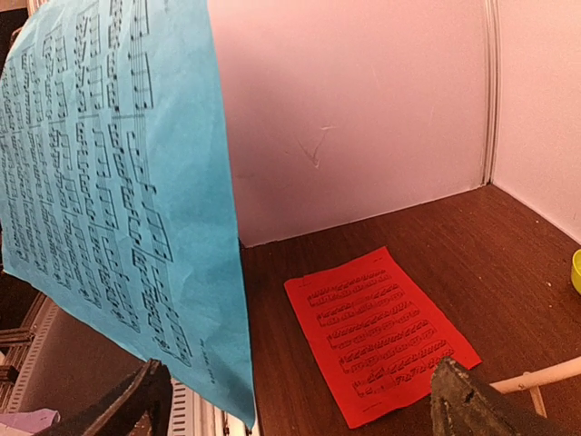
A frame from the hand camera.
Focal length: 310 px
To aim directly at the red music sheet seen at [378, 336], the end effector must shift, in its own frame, down.
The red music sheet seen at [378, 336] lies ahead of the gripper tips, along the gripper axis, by 25.3 cm.
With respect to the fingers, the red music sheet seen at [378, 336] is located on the right.
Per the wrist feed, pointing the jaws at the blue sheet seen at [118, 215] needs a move up.
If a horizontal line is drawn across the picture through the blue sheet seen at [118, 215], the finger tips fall below it.
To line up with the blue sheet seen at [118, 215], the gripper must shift left.
